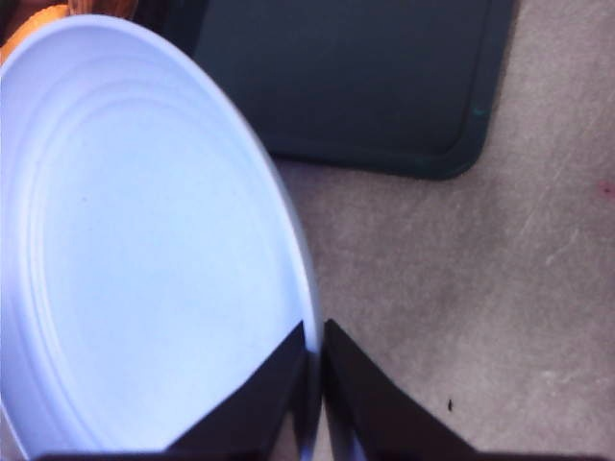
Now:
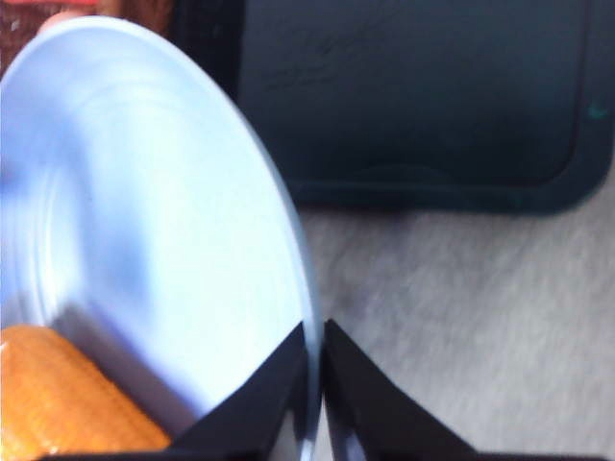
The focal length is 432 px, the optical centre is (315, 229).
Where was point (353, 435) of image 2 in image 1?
on the gripper
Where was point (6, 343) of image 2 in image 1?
out of view
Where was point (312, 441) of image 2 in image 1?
moved
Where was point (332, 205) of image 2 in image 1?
[277, 155]
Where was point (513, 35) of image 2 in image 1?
[433, 52]
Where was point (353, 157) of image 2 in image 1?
[301, 120]
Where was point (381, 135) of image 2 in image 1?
[327, 107]
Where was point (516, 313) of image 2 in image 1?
[407, 246]
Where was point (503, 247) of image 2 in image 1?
[405, 199]
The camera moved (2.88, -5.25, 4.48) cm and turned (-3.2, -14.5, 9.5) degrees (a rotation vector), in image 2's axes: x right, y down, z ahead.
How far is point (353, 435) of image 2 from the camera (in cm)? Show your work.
Same point in image 1: it moves with the camera, so can't triangulate
Depth ≈ 7.6 cm
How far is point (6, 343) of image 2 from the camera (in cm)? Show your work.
Same point in image 1: out of view, so can't triangulate
Depth ≈ 18.1 cm
